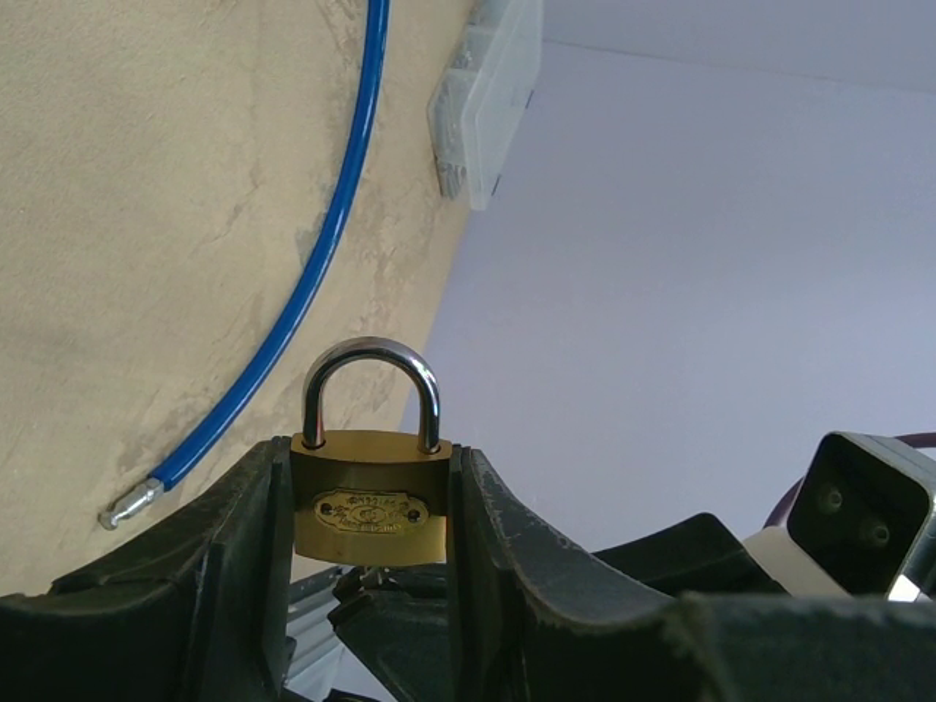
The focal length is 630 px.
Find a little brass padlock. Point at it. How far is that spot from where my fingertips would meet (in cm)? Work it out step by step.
Where the fingertips would meet: pixel (373, 459), depth ≈ 14.8 cm
Little brass padlock: pixel (369, 476), depth ≈ 13.2 cm
Ahead = object depth − fingertip depth = 13.2 − 14.8 = -1.6 cm
Right of the fingertips ≈ 0.0 cm
Down from the fingertips ≈ 0.1 cm
Distance = √(ahead² + right² + down²) = √((-1.6)² + 0.0² + 0.1²) = 1.6 cm
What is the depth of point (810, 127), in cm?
72.8
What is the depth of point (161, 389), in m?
0.302
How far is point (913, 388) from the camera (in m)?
0.643
